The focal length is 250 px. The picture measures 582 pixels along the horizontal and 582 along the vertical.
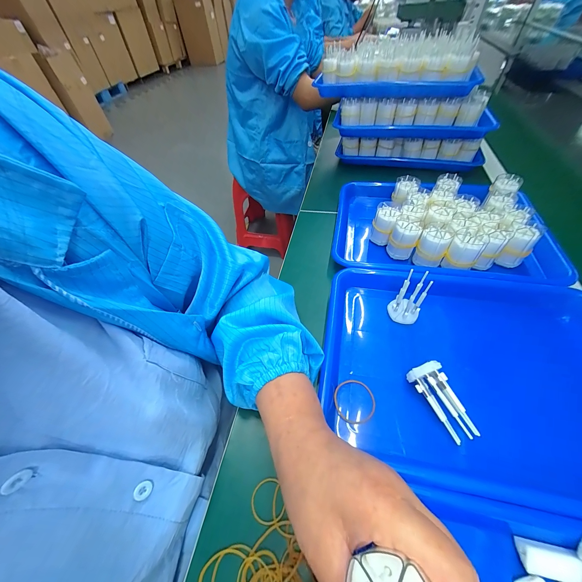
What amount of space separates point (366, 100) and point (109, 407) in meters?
0.683

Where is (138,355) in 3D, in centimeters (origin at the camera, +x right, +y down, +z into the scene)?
(-10.9, 4.6, 18.2)

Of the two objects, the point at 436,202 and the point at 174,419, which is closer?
the point at 174,419

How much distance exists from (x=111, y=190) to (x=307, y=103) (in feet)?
3.460

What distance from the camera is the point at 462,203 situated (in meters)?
0.402

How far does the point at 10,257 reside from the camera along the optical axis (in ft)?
0.427

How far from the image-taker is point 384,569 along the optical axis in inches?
5.04

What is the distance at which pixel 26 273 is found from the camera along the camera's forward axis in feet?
0.450

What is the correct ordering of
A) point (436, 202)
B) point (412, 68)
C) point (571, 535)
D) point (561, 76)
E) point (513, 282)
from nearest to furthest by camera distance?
point (571, 535), point (513, 282), point (436, 202), point (412, 68), point (561, 76)

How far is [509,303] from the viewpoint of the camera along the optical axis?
0.346 meters

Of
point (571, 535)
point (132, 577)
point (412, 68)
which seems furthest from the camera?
point (412, 68)

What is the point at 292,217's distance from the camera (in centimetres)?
155.5

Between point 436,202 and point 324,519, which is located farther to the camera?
point 436,202

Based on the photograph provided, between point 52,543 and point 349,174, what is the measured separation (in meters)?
0.695

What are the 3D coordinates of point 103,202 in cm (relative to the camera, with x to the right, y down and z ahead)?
(-12.7, -6.0, 17.2)

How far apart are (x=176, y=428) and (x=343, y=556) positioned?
0.139 meters

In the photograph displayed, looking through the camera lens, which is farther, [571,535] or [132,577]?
[571,535]

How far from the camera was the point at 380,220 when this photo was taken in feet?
1.329

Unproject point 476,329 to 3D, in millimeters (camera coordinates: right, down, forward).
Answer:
(265, 55, 362)

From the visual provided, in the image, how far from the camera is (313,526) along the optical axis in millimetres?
151

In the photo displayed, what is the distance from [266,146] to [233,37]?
348mm

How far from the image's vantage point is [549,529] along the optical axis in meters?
0.196
